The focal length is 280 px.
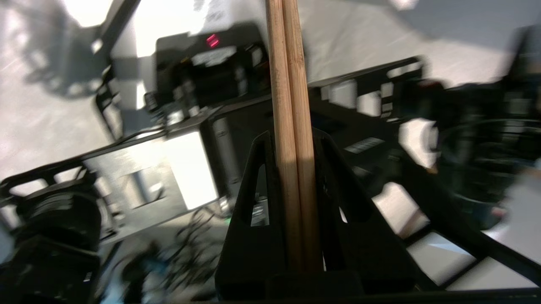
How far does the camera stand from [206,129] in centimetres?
41.2

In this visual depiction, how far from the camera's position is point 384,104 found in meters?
0.55

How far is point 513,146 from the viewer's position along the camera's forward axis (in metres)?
0.40

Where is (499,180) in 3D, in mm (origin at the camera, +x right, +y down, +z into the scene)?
(368, 41, 428)

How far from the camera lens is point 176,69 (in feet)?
2.09

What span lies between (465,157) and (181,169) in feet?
1.54

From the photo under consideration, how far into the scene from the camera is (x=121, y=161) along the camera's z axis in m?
0.39

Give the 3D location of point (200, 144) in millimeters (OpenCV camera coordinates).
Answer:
(-106, -15, 418)

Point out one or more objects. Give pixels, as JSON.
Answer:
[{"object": "sharp light-wood chopsticks", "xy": [291, 126]}]

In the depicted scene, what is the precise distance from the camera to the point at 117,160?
0.39 metres

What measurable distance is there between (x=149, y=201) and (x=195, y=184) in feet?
0.25

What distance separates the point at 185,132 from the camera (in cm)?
40.4

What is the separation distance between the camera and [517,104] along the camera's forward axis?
38.9cm

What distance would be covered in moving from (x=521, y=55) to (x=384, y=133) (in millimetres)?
275

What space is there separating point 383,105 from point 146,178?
0.46 meters
